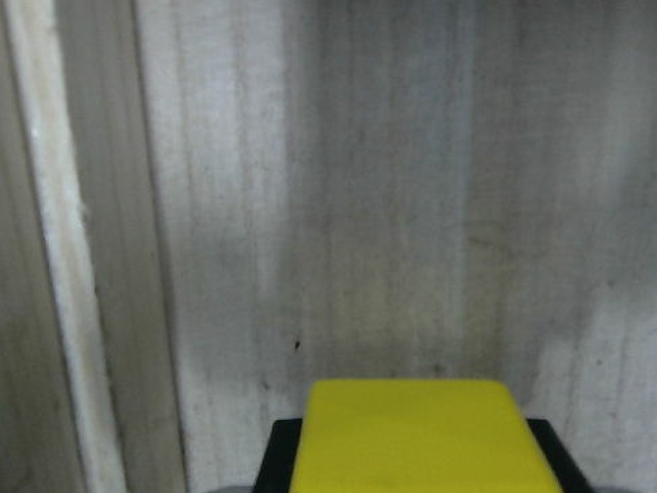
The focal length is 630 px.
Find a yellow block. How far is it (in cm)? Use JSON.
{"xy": [424, 477], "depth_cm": 11.9}
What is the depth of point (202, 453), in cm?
17.4
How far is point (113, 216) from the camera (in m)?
0.13
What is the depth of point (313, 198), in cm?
15.2
